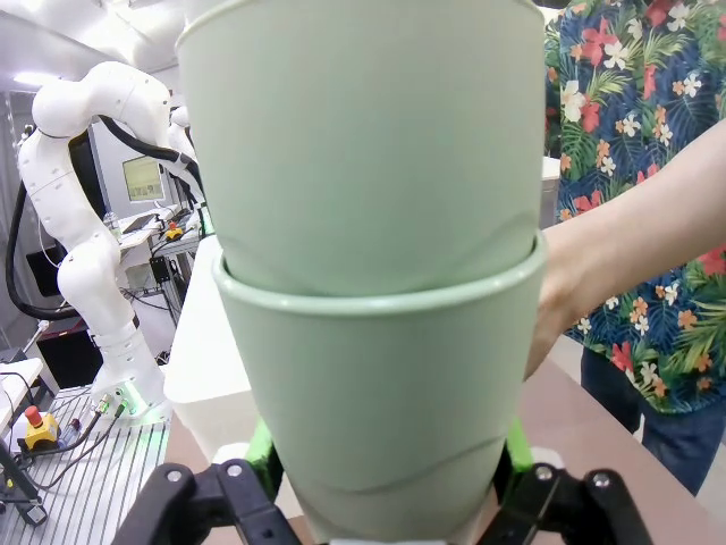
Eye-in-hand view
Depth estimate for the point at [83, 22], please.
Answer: 260.9 centimetres
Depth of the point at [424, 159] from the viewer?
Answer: 5.7 centimetres
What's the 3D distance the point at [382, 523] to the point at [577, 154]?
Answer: 56.1 centimetres
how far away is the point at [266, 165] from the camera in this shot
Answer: 6.0 centimetres
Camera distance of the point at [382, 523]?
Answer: 9.3 centimetres
